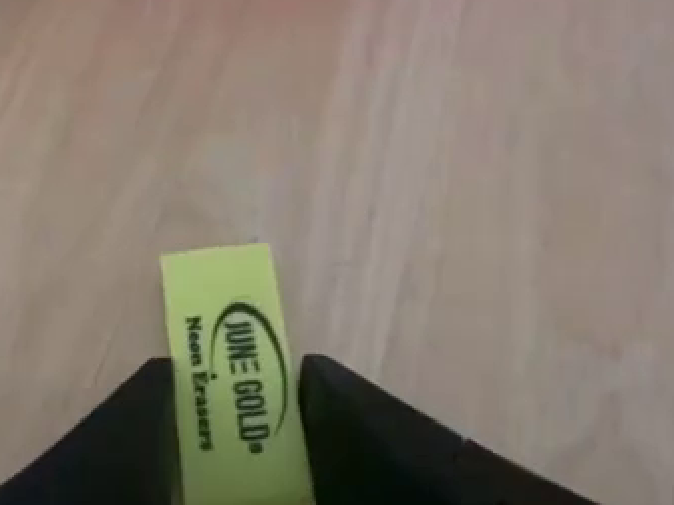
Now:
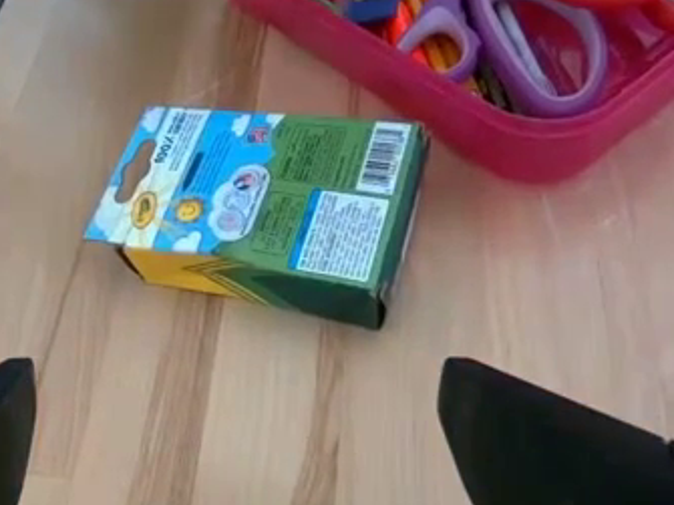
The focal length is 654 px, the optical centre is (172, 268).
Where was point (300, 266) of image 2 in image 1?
out of view
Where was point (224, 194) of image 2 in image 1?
out of view
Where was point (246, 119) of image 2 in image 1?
out of view
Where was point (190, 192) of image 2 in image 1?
out of view
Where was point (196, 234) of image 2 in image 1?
out of view
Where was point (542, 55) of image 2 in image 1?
out of view
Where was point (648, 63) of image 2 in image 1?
out of view
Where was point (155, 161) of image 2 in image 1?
out of view
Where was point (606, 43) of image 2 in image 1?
out of view
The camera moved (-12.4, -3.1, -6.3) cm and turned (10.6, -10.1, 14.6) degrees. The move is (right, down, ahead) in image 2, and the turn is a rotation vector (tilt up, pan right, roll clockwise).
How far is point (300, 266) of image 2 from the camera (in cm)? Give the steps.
Match in image 1: out of view, so can't triangulate
Depth ≈ 22.1 cm
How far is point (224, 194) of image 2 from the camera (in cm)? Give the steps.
Match in image 1: out of view, so can't triangulate
Depth ≈ 24.6 cm
